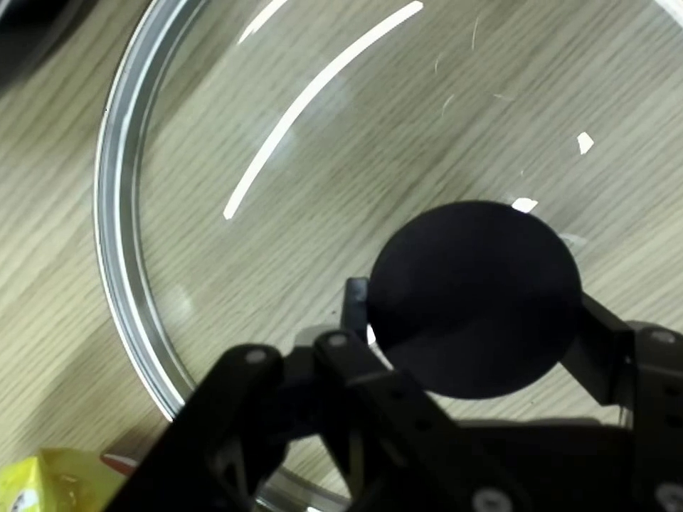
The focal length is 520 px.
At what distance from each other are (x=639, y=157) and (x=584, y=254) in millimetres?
41

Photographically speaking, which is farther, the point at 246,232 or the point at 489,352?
the point at 246,232

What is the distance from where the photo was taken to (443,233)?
13.9cm

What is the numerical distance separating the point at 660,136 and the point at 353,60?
0.115 meters

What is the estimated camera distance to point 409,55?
188 mm

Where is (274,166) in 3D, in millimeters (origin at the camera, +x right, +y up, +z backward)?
(-26, 35, -206)

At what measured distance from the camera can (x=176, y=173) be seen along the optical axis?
0.695 feet

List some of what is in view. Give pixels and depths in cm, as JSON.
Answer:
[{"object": "black knob", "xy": [475, 299], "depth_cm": 14.0}]

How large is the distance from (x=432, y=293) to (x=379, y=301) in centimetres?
1.5

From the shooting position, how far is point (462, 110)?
0.625ft

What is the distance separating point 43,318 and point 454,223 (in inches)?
7.66

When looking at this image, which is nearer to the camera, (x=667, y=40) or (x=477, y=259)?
(x=477, y=259)

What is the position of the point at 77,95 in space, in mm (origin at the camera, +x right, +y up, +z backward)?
(-104, 63, -209)

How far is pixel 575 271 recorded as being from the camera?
5.41 inches

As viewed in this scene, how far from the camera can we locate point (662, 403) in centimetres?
8.8

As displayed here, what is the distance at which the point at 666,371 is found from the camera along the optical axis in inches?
3.89

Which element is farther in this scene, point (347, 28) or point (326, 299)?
point (326, 299)

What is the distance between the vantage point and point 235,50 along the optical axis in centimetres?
19.6
